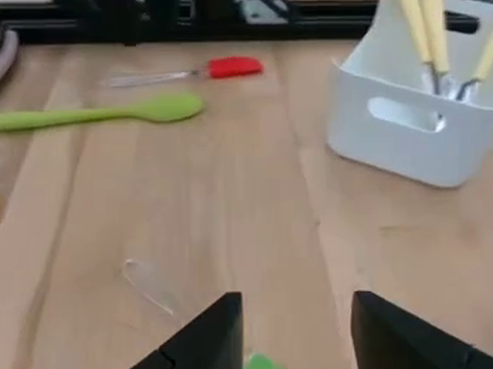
<question>how far from the red-handled utensil are the gripper tips right now
Answer in cm. Number only.</question>
<answer>43.4</answer>
